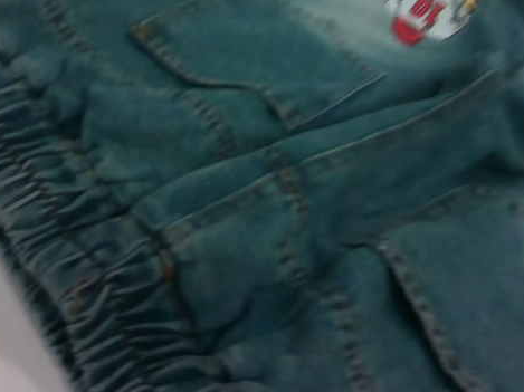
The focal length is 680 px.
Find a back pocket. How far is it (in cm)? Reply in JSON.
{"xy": [239, 37], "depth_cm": 40.4}
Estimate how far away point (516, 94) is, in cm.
39.2
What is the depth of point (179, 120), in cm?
31.0
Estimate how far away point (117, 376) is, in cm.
23.3
